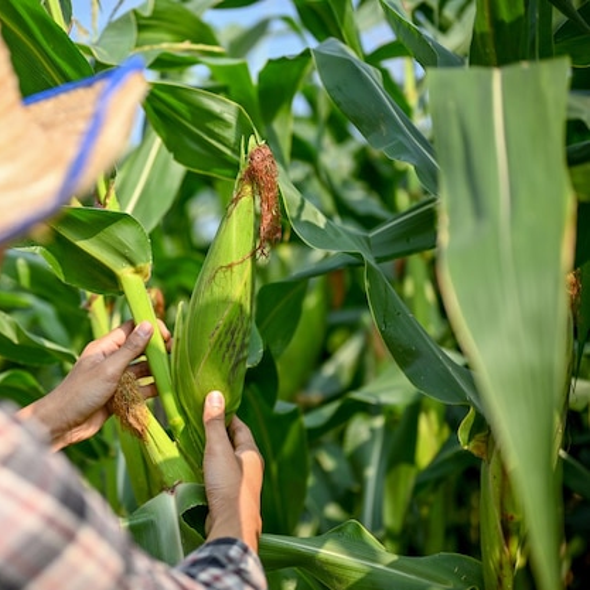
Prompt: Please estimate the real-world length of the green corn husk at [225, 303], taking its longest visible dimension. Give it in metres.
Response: I'd put the green corn husk at [225, 303] at 0.270 metres.

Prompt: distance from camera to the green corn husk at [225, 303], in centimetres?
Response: 158.0 centimetres.

